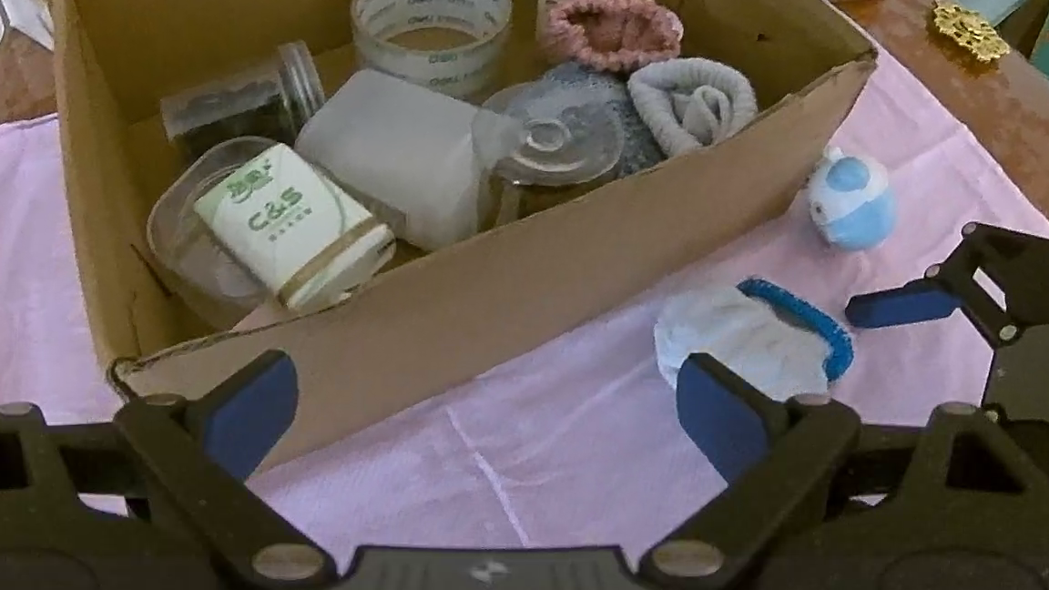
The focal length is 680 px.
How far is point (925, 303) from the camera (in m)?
0.24
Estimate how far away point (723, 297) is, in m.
0.25
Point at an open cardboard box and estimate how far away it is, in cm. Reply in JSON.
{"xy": [496, 309], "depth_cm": 21.2}
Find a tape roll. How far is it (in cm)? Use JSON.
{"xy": [432, 26], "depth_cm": 38.8}
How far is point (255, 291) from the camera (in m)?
0.23
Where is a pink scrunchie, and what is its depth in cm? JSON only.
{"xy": [615, 26], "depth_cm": 30.8}
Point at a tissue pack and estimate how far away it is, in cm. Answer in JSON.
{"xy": [291, 227], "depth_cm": 22.8}
